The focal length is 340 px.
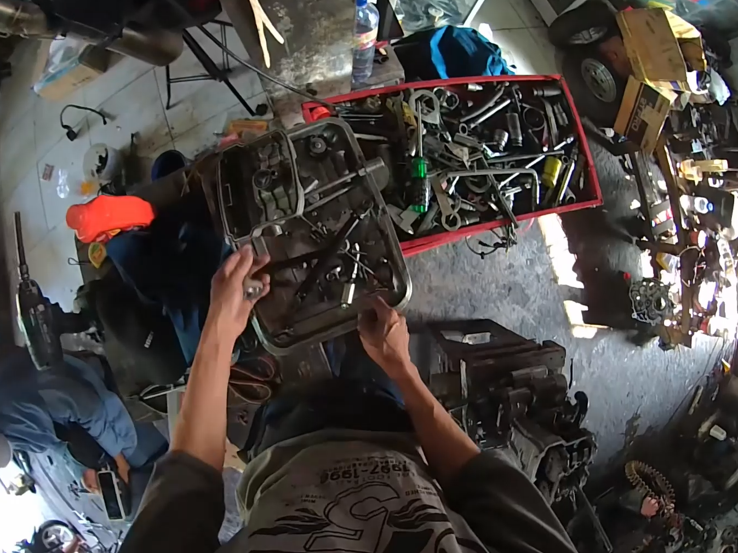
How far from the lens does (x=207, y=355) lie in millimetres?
405

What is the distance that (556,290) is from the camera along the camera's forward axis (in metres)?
1.390

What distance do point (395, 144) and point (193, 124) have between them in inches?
35.24

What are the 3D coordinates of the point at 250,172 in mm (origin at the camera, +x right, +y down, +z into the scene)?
(-210, -188, 558)

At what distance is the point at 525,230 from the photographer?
1.360 meters

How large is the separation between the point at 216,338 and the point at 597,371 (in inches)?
70.66

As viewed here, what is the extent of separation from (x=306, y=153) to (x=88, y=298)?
54.8cm

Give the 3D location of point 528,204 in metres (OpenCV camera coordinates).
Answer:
(0.351, -0.160, 0.675)

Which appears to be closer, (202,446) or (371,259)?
(202,446)

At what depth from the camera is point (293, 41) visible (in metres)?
0.465

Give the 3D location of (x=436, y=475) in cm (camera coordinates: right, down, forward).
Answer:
(9.5, 27.0, 39.5)

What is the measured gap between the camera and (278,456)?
425 millimetres

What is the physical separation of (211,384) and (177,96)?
3.988 ft

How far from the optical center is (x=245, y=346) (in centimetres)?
61.1

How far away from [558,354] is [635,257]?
1.107 m

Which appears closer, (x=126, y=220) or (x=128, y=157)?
(x=126, y=220)

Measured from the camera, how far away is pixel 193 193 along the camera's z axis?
1.911ft

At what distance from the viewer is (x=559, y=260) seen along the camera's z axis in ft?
4.524

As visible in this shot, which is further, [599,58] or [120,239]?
[599,58]

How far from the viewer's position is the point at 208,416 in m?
0.360

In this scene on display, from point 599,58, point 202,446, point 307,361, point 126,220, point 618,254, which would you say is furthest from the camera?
point 618,254

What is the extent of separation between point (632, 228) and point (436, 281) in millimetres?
1118

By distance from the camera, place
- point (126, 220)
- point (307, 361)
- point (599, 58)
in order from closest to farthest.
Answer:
point (126, 220) → point (307, 361) → point (599, 58)
